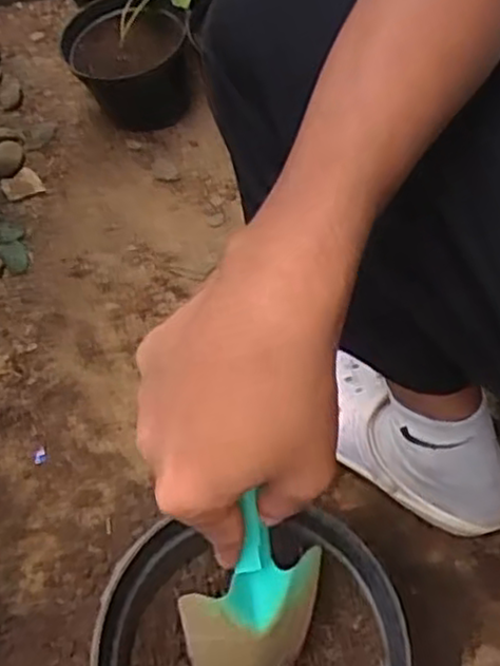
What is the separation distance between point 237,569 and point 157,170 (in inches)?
27.43

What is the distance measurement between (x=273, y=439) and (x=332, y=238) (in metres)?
0.079

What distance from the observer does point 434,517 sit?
713mm

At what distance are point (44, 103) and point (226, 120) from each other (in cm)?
73.3

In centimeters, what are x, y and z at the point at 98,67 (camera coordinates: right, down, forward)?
(-19.0, -33.2, 89.7)

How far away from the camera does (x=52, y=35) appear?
44.79 inches

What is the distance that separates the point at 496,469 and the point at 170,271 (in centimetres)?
43.5

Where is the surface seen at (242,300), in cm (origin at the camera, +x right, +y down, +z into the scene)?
(-0.3, -1.3, 27.9)

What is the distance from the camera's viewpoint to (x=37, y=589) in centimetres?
73.9

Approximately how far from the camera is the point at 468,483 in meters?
0.660

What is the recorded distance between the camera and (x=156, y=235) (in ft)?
3.054

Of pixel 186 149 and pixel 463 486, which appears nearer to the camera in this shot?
pixel 463 486

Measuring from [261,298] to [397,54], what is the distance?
12.5 centimetres

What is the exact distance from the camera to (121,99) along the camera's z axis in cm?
97.0

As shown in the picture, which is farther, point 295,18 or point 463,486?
point 463,486

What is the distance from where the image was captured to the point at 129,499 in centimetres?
76.9

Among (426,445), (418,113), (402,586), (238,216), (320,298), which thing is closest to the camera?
(320,298)

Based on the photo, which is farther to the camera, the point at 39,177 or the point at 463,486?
the point at 39,177

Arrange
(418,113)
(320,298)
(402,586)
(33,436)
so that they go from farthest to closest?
1. (33,436)
2. (402,586)
3. (418,113)
4. (320,298)

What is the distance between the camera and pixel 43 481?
78.9 centimetres

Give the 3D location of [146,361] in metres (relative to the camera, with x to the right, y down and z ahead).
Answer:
(-0.045, 0.011, 0.327)

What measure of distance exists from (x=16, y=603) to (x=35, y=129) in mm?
624

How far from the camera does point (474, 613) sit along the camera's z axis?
0.700 metres
